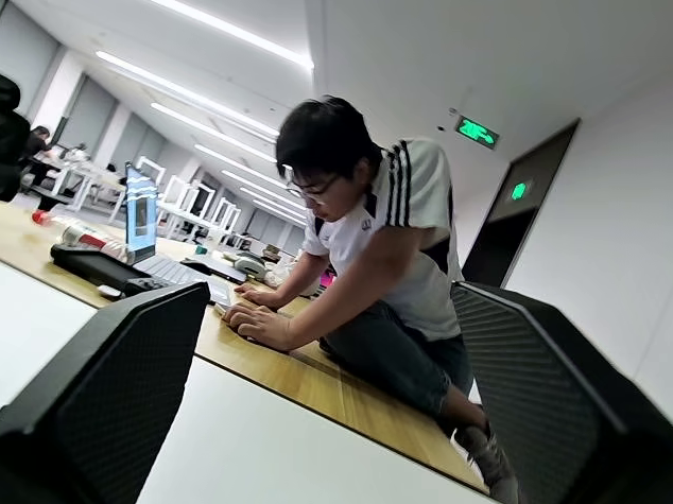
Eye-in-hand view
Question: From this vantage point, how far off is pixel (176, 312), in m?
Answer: Estimated at 0.083 m.

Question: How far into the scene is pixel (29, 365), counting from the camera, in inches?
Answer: 10.9 in.

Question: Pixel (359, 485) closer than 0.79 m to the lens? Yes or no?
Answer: Yes.

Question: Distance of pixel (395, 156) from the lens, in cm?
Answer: Roughly 77.4 cm from the viewpoint.

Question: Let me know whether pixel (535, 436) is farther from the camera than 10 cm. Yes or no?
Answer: No.

